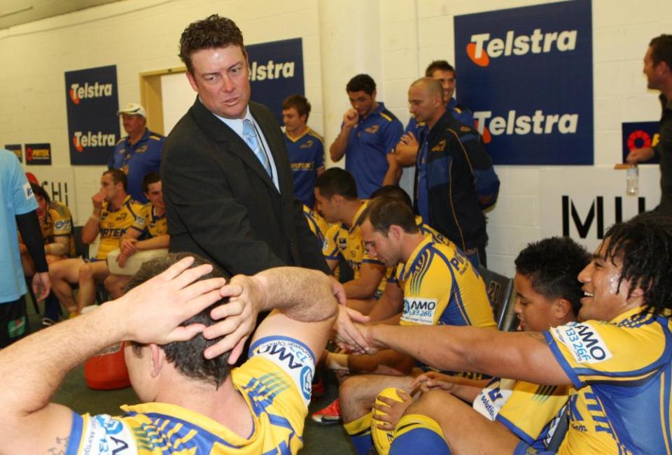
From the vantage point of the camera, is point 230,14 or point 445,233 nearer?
point 445,233

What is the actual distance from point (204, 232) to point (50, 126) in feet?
28.5

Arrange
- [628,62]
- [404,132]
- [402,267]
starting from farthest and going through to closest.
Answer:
[404,132] > [628,62] > [402,267]

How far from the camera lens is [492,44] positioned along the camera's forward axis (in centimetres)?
538

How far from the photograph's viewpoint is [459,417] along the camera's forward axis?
7.89ft

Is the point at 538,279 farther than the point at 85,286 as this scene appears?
No

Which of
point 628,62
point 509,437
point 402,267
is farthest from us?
point 628,62

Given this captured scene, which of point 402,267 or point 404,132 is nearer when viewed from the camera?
point 402,267

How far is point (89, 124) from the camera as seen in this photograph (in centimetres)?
940

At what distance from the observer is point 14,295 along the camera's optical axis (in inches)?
142

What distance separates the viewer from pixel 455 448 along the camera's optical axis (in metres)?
2.36

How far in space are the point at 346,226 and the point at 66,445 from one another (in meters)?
3.94

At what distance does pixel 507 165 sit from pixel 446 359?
3.64 metres

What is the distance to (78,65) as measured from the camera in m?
9.58

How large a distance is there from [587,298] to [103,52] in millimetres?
8283

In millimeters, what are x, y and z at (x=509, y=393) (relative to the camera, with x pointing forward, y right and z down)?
(2572, 608, 582)

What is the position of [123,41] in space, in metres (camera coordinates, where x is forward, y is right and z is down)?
(8.79, -2.54, -2.22)

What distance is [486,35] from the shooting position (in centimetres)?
541

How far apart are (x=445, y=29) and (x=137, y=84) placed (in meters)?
4.40

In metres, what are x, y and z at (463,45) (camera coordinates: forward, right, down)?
(5.56, 0.97, -1.38)

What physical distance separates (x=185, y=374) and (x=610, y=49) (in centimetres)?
433

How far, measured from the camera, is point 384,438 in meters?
2.68

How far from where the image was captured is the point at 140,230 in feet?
20.1
